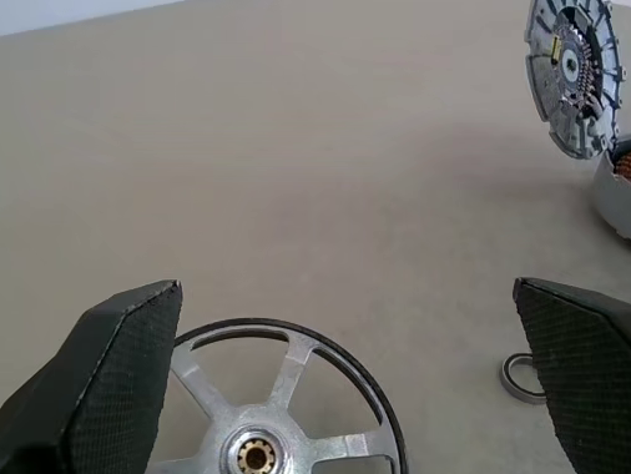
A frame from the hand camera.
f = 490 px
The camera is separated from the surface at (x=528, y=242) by 19.8 cm.
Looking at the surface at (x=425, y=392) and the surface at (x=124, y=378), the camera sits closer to the surface at (x=124, y=378).
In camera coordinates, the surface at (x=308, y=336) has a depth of 11.4 cm.
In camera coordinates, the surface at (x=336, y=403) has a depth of 13.1 cm.
